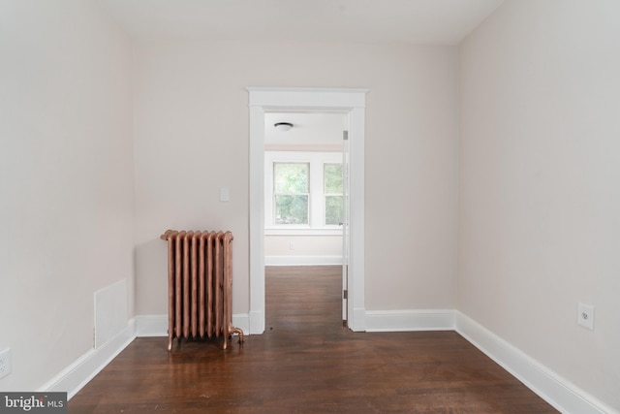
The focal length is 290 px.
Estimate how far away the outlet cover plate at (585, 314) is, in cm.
154.3
